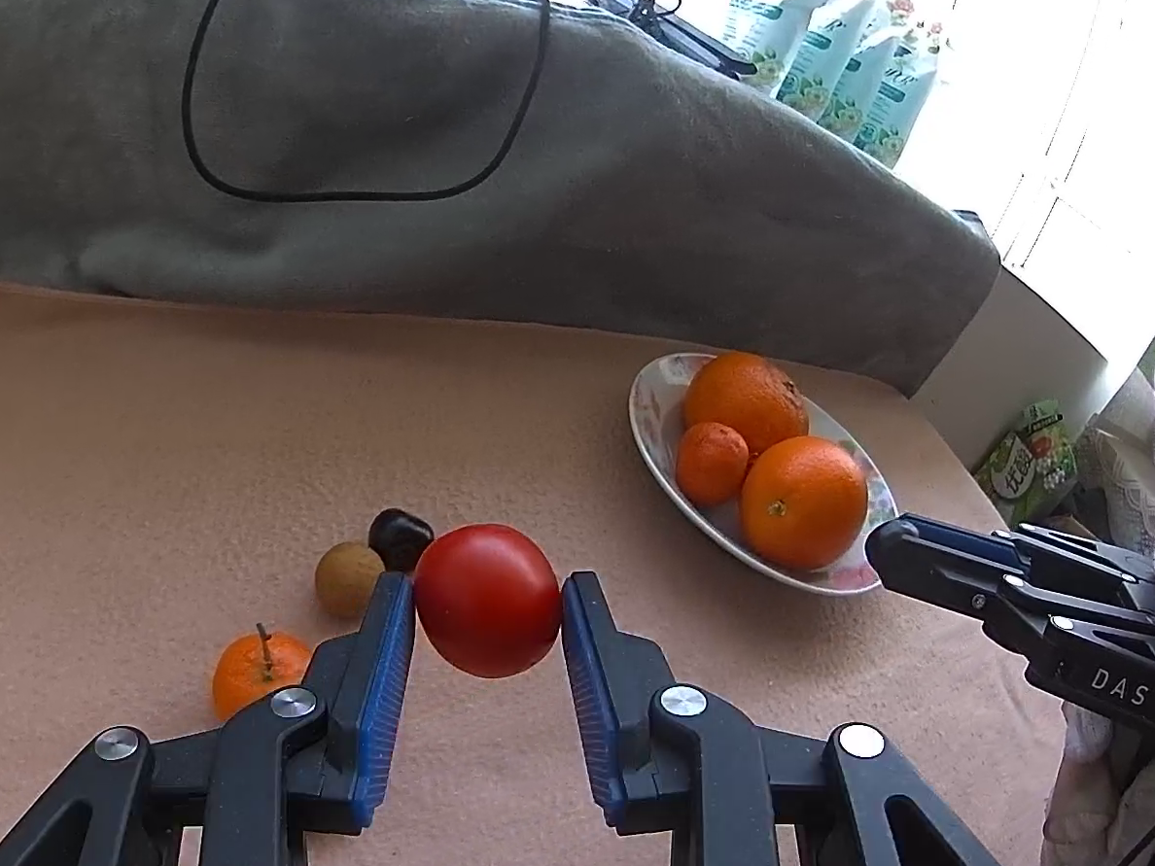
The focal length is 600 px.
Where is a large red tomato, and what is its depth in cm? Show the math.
Location: (486, 589)
Edge pixels: (456, 529), (521, 671)
Apparent span = √((521 − 456)² + (671 − 529)²) = 156 px
Physical span ≈ 3.2 cm
Distance from the camera = focal length × physical span ÷ apparent span = 600 × 3.2 ÷ 156 = 12.3 cm
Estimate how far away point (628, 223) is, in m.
0.30
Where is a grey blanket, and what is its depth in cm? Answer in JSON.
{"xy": [664, 199], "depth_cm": 29.9}
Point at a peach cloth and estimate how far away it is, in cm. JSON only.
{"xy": [38, 506], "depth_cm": 18.6}
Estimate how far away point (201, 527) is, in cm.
20.8
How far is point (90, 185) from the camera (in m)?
0.24
